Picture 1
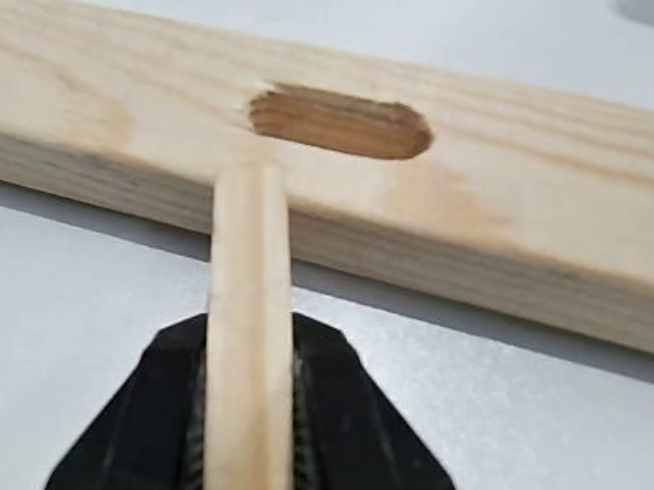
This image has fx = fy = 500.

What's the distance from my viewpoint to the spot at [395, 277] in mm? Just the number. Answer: 100
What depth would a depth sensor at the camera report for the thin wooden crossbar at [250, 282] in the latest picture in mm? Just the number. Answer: 75
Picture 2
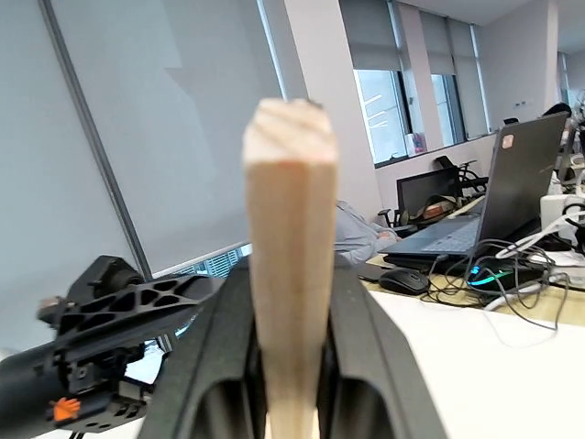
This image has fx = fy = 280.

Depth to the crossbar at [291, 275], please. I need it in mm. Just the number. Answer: 55
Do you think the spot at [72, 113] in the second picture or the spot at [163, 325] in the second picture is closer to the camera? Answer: spot at [163, 325] in the second picture
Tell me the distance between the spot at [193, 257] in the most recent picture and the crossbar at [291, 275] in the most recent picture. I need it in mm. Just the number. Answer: 1511
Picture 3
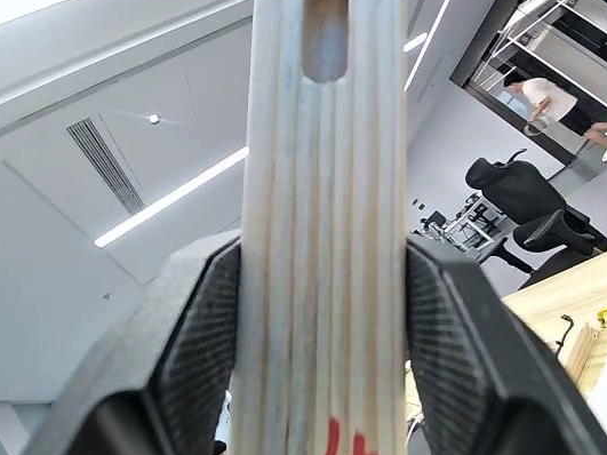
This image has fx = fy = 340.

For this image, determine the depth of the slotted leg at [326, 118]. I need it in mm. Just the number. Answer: 87
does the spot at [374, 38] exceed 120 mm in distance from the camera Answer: no
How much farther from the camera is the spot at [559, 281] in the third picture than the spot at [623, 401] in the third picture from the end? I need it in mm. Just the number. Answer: 819
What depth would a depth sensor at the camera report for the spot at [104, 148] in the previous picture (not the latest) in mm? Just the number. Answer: 1247
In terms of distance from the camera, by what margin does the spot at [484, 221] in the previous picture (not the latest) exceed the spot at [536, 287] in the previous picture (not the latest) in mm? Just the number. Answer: 89
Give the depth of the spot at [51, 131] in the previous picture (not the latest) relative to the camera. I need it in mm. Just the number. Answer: 1140
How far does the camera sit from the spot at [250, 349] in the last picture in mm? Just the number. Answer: 81
